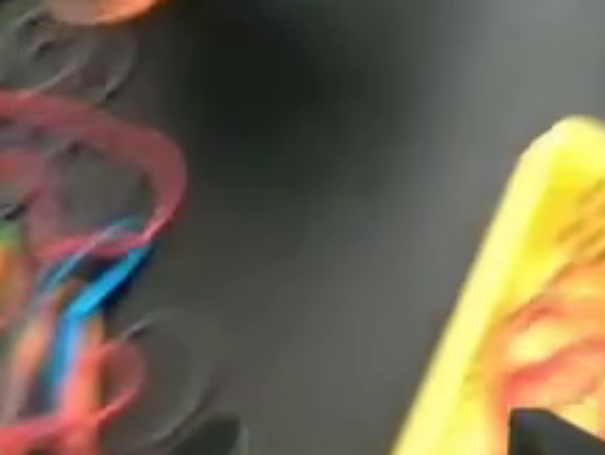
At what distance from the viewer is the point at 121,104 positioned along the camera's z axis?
333 millimetres

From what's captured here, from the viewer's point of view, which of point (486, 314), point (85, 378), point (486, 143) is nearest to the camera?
point (486, 314)

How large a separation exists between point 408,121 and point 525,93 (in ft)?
0.14

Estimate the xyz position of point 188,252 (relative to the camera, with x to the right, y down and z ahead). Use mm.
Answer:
(-40, 9, 312)

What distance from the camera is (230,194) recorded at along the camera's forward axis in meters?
0.32

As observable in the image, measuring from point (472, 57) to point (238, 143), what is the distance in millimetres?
89

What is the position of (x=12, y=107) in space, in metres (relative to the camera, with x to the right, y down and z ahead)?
(-0.106, -0.043, 0.334)

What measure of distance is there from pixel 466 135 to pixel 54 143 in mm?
147

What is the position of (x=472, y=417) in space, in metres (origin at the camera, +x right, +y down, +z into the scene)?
(0.053, 0.060, 0.282)

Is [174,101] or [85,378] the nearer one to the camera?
[85,378]

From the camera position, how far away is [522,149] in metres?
0.32

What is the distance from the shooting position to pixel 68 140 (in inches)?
12.92

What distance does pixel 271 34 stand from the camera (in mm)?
338

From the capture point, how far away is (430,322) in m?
0.30

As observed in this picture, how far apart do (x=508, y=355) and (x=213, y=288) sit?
10.0 cm

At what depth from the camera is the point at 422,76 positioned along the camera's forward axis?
0.33 m

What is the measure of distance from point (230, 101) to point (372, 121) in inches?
2.03

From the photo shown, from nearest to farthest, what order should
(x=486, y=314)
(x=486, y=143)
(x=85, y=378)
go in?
(x=486, y=314)
(x=85, y=378)
(x=486, y=143)

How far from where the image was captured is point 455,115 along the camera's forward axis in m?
0.32

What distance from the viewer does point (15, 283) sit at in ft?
1.01

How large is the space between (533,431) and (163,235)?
23.2 centimetres

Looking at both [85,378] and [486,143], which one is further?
[486,143]
